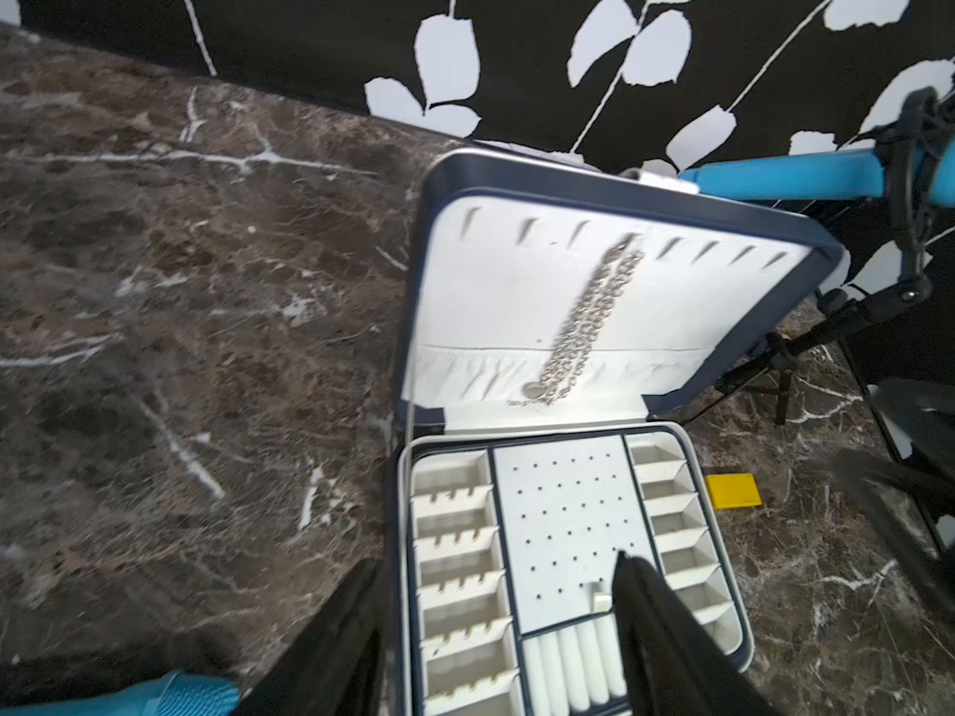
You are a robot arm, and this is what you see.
If this photo were flipped horizontally, would the small yellow block seen at [732, 488] appear on the left or right side of the gripper? Answer in JSON.

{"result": "left"}

Suppose a grasp at the current spot misses the small yellow block seen at [732, 488]. Seen from the camera, which side of the empty grasp is the small yellow block seen at [732, 488] on, right or left? Answer in JSON.

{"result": "right"}

